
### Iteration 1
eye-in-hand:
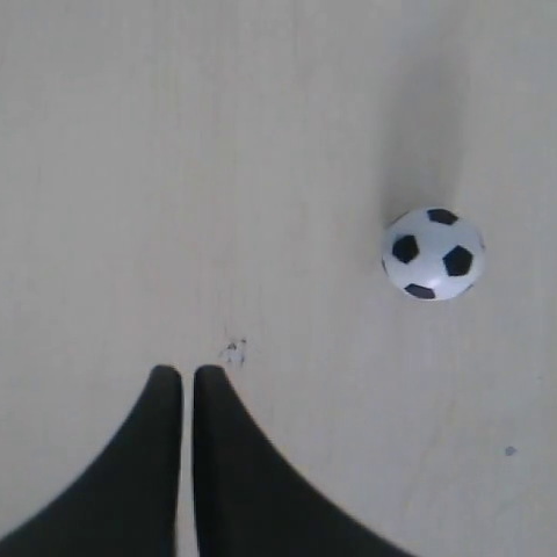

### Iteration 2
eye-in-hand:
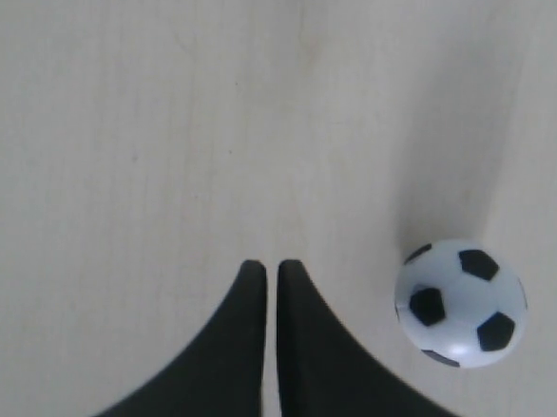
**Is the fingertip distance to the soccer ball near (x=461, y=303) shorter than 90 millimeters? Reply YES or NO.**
YES.

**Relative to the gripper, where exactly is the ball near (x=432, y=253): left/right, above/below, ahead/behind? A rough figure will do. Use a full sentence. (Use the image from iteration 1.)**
The gripper-frame move from the fingertips to the ball near (x=432, y=253) is 83 millimeters to the right, 3 millimeters up and 84 millimeters forward.

